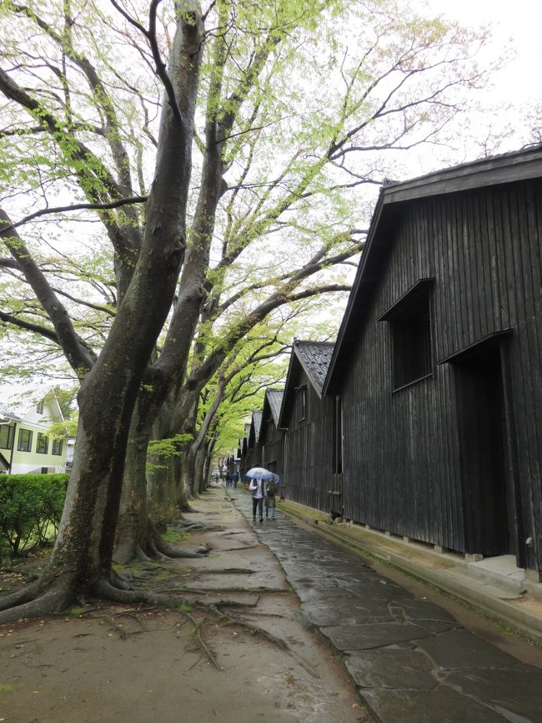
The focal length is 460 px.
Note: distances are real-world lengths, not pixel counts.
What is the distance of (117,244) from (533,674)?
8.83 m

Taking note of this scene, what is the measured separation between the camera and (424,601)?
623cm

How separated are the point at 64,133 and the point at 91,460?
4.92 meters

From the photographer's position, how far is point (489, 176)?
21.3 feet

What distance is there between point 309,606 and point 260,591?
3.46 feet

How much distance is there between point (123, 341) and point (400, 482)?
20.8 ft

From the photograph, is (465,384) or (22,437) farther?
(22,437)

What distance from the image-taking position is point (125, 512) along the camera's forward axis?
8719mm

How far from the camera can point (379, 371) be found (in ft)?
36.8

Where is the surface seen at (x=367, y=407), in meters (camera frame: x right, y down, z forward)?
(2.50, 1.20, 11.98)

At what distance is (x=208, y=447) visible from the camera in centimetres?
4031

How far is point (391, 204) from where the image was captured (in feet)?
30.9

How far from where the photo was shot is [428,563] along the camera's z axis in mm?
7531

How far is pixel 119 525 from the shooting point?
8773mm

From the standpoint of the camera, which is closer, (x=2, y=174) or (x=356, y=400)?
(x=2, y=174)

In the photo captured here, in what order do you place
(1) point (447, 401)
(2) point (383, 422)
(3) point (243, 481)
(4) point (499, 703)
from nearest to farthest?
1. (4) point (499, 703)
2. (1) point (447, 401)
3. (2) point (383, 422)
4. (3) point (243, 481)

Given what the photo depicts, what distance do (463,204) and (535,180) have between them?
1.63 m

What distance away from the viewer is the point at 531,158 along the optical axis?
230 inches

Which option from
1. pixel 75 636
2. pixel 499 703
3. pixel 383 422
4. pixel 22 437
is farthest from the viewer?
pixel 22 437

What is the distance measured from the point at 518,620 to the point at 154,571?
18.8ft

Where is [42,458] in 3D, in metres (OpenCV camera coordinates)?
(-18.93, 8.07, 38.31)

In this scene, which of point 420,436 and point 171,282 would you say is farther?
point 420,436

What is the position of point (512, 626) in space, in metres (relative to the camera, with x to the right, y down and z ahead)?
(2.60, 2.85, 4.96)
